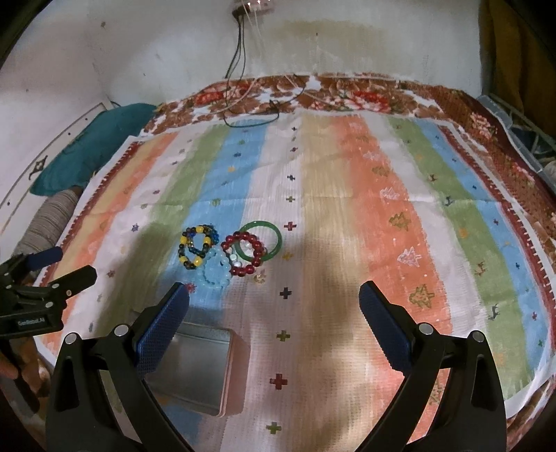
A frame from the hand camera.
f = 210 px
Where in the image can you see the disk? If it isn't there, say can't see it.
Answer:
can't see it
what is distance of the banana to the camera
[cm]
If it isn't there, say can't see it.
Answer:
can't see it
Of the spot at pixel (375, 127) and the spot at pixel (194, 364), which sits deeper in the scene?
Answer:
spot at pixel (375, 127)
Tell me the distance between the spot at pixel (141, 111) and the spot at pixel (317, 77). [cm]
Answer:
82.2
